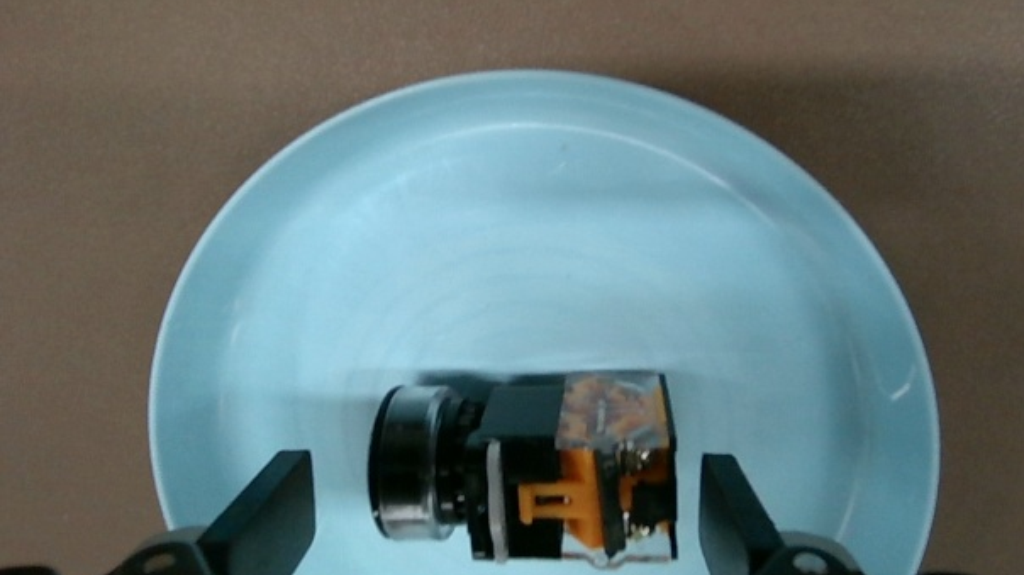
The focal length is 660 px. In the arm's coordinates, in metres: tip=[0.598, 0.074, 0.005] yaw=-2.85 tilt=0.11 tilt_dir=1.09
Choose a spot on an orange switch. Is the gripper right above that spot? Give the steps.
Orange switch: pixel (570, 468)
Where the gripper would land: (506, 489)
Gap right in the picture: about 0.017 m
Gap up in the picture: about 0.019 m
Picture right, in the arm's axes = (cos(yaw), sin(yaw)) = (cos(-2.85), sin(-2.85)) = (-0.958, -0.287)
Picture up, in the arm's axes = (-sin(yaw), cos(yaw)) = (0.287, -0.958)
Move = gap right * picture right + gap up * picture up = 0.017 * (-0.958, -0.287) + 0.019 * (0.287, -0.958) = (-0.011, -0.023) m
Goal = tip + move = (0.598, 0.074) + (-0.011, -0.023) = (0.587, 0.051) m
Length of the move = sqrt((-0.011)^2 + (-0.023)^2) = 0.025 m
Lined up (within 0.02 m)? 0.025 >= 0.02, so no
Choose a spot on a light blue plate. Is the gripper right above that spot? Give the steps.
Light blue plate: pixel (545, 234)
Where the gripper would land: (506, 489)
Gap right in the picture: about 0.011 m
Gap up in the picture: about 0.064 m
Picture right, in the arm's axes = (cos(yaw), sin(yaw)) = (cos(-2.85), sin(-2.85)) = (-0.958, -0.287)
Picture up, in the arm's axes = (-sin(yaw), cos(yaw)) = (0.287, -0.958)
Move = gap right * picture right + gap up * picture up = 0.011 * (-0.958, -0.287) + 0.064 * (0.287, -0.958) = (0.008, -0.064) m
Goal = tip + move = (0.598, 0.074) + (0.008, -0.064) = (0.606, 0.010) m
Length of the move = sqrt(0.008^2 + (-0.064)^2) = 0.064 m
Lined up (within 0.02 m)? 0.064 >= 0.02, so no
